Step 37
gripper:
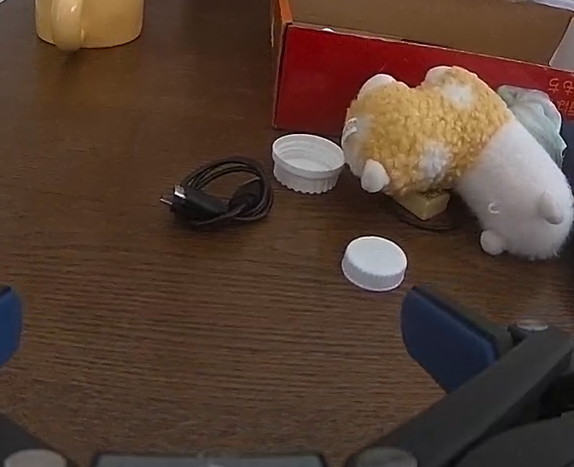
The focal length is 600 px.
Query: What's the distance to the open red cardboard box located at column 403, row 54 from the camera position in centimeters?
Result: 35.3
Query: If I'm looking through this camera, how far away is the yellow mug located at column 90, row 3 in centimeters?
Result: 43.4
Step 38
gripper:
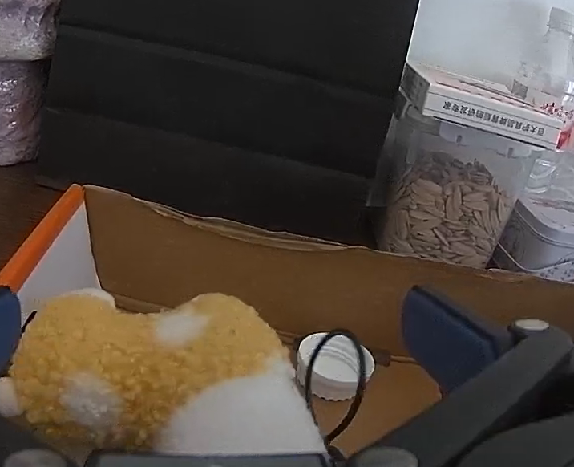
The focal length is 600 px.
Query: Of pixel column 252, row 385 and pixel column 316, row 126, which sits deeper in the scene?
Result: pixel column 316, row 126
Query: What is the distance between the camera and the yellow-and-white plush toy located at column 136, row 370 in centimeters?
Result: 19.7
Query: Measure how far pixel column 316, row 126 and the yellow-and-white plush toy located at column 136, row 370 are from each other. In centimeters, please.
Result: 27.5
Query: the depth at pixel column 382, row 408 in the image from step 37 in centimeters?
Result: 22.0
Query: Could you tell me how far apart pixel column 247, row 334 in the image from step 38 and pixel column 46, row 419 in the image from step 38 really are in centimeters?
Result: 7.7
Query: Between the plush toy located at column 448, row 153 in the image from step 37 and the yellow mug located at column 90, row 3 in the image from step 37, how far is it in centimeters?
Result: 31.0
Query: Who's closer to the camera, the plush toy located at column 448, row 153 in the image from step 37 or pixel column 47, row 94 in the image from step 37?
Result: plush toy located at column 448, row 153 in the image from step 37
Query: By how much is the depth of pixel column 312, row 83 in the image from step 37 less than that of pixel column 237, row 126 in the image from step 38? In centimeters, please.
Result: 6.7
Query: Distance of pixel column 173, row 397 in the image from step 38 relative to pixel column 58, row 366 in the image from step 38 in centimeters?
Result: 4.1
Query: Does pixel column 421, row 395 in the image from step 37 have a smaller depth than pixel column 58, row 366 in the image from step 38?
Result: no
